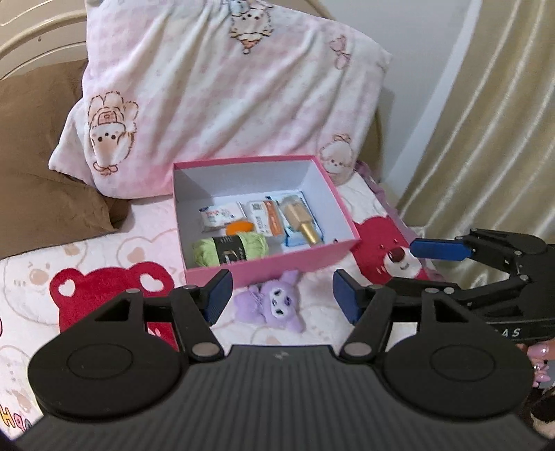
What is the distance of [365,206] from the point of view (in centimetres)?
60.7

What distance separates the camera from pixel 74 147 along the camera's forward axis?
31.7 centimetres

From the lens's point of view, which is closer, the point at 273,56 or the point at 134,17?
the point at 134,17

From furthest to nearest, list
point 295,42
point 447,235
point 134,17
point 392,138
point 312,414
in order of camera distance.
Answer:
point 392,138 → point 447,235 → point 295,42 → point 134,17 → point 312,414

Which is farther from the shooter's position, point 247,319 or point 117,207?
point 117,207

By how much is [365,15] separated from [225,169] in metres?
0.57

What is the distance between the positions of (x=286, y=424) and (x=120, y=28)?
1.507 feet

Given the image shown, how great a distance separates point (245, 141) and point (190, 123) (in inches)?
4.49

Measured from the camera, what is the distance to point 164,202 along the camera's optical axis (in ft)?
1.60

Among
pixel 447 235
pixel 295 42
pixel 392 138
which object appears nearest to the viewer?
pixel 295 42

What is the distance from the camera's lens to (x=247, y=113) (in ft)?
1.45

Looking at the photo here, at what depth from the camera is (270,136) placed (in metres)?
0.49

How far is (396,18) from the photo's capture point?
1.792ft

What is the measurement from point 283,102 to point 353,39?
212 mm

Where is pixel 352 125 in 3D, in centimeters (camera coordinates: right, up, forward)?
(16.2, 20.0, 54.2)

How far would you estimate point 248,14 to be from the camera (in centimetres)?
34.6

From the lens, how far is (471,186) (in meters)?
0.66

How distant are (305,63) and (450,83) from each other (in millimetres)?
720

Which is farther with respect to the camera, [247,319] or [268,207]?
[268,207]

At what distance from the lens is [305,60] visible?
422 millimetres

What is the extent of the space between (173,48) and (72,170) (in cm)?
26.1

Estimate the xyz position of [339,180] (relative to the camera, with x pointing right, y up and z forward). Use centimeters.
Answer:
(14.4, 8.1, 62.0)

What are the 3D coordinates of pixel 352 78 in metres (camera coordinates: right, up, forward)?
(0.153, 0.286, 0.478)
